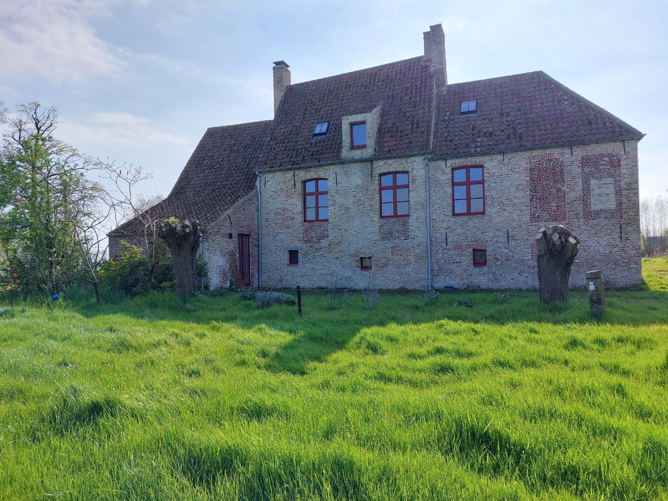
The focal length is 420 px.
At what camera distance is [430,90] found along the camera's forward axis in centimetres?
1652

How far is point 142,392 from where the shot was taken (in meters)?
4.32

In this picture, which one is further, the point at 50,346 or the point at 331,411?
the point at 50,346

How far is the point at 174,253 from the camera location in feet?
39.9

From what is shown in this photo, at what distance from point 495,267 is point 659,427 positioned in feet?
38.7

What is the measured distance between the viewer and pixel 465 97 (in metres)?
16.5

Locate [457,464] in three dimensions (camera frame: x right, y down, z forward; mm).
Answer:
(830, 1437, 2826)

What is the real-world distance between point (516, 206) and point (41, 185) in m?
15.9

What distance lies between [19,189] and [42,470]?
46.0 ft

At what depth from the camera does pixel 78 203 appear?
14.7m

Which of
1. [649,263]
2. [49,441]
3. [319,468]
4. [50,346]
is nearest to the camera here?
[319,468]

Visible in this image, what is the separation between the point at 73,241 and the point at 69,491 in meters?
14.3

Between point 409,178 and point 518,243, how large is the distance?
446 centimetres

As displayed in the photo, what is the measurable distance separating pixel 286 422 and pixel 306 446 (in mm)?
528

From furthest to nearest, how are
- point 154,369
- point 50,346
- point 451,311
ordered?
1. point 451,311
2. point 50,346
3. point 154,369

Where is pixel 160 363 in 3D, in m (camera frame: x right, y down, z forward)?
(-2.28, 1.49, 5.53)

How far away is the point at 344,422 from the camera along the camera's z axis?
3.50 metres

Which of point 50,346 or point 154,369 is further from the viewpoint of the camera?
point 50,346

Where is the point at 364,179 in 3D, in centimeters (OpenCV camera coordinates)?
(120, -274, 1631)

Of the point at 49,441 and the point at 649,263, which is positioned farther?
the point at 649,263

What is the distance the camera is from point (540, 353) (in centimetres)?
561

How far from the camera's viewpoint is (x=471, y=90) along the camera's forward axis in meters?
16.7

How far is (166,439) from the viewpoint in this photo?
324 cm
